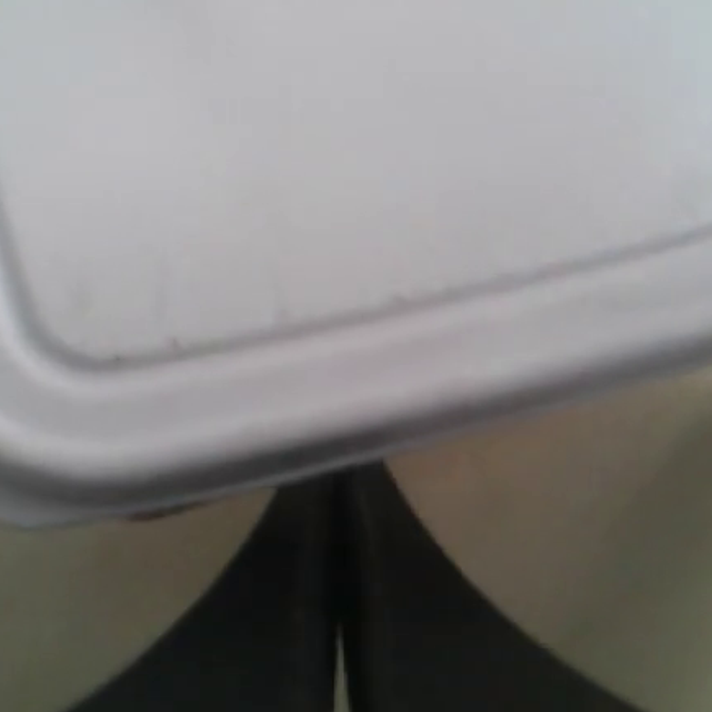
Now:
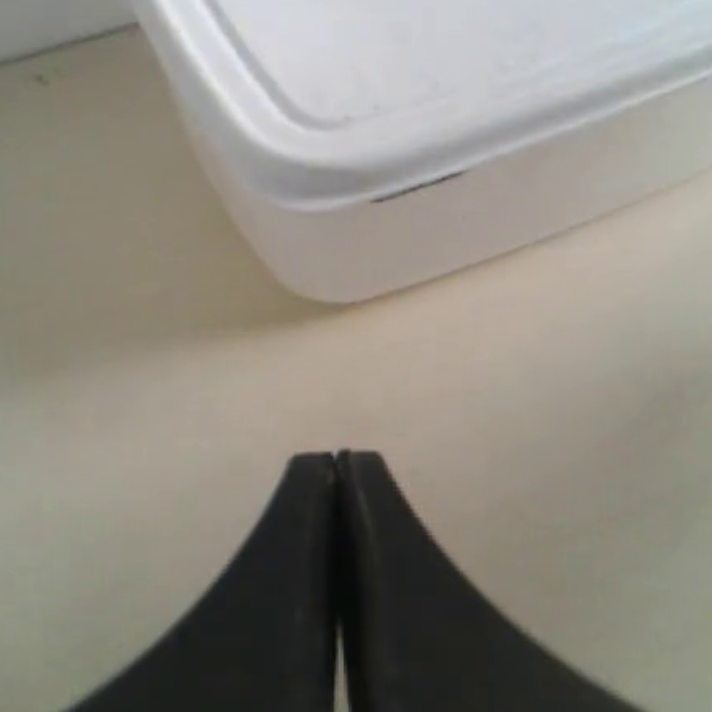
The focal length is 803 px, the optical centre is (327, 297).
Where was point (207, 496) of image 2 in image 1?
out of view
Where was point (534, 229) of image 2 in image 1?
out of view
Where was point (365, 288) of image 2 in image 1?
out of view
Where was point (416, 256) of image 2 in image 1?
out of view
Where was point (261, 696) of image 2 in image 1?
on the gripper
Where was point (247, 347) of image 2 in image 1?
out of view
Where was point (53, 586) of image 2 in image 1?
out of view
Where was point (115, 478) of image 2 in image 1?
out of view
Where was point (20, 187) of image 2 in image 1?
out of view
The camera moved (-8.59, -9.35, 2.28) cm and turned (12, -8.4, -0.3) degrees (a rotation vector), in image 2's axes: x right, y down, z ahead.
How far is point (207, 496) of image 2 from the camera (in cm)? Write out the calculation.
In image 1: out of view, so can't triangulate
Depth by eye ≈ 19.3 cm
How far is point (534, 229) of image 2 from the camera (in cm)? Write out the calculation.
In image 1: out of view, so can't triangulate
Depth by eye ≈ 22.2 cm
